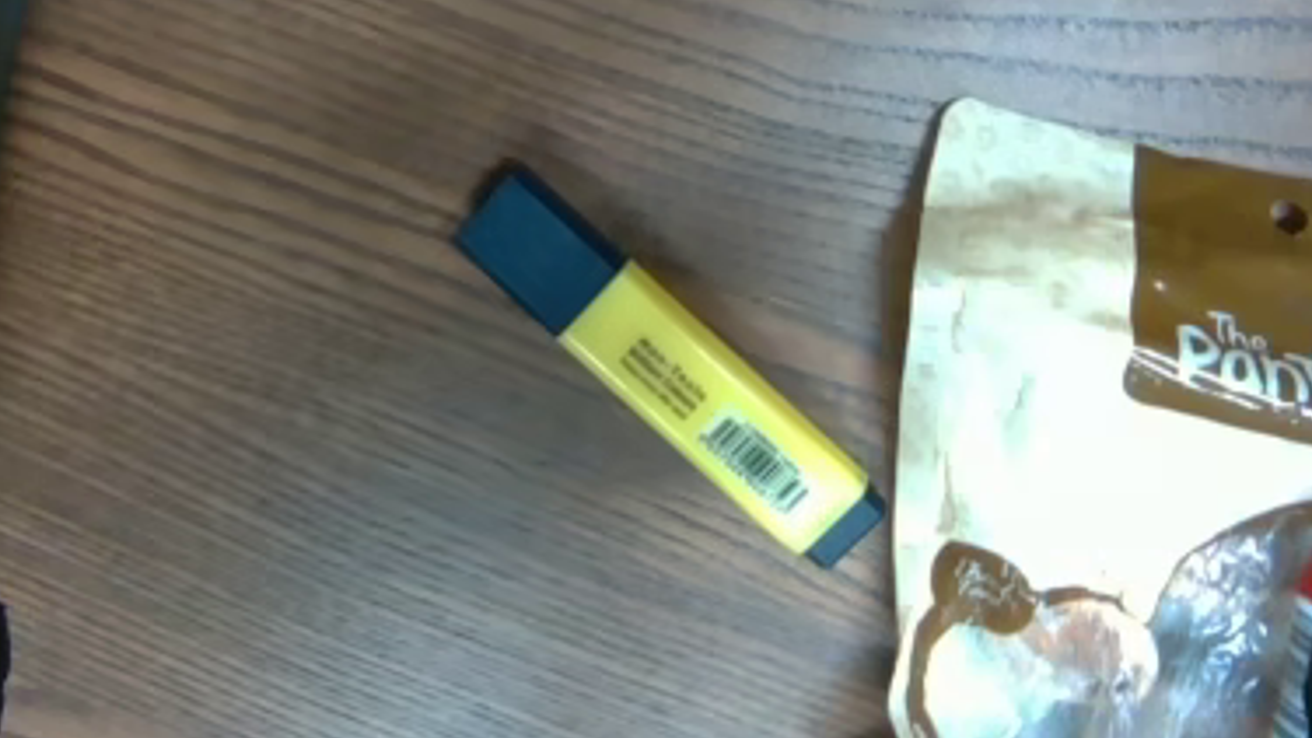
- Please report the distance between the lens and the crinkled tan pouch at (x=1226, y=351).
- 227 mm
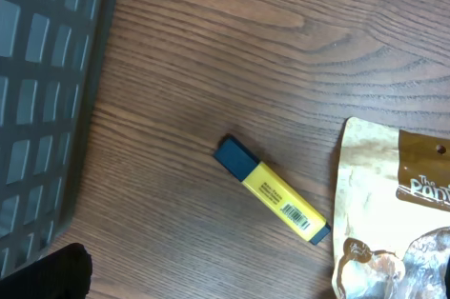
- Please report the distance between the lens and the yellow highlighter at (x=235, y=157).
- 252 mm
